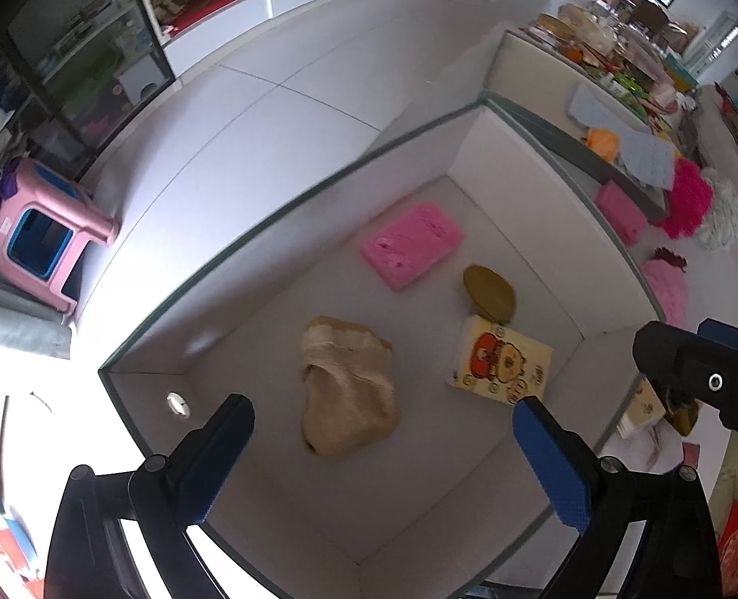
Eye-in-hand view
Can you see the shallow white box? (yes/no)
yes
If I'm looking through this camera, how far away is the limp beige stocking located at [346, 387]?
16.2 centimetres
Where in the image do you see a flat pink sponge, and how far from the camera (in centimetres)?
[412, 243], 21.8 centimetres
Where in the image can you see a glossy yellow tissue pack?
[501, 367]
